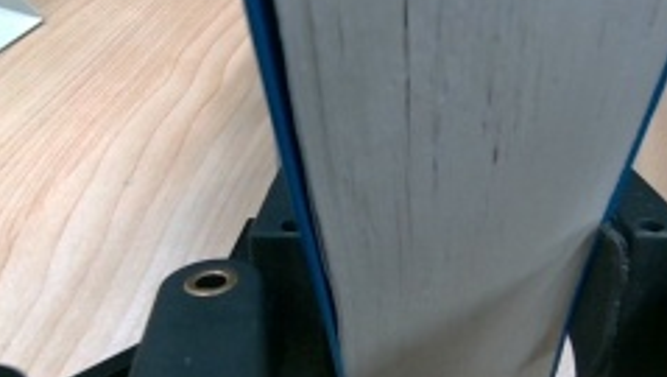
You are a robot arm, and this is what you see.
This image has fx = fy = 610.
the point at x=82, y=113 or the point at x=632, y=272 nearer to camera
The point at x=632, y=272.
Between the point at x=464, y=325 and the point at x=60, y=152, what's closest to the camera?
The point at x=464, y=325.
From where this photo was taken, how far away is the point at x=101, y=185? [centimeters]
26.6 cm.
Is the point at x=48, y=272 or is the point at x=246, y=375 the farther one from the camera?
The point at x=48, y=272.
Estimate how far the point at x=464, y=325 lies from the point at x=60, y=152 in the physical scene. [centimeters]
24.4 cm.
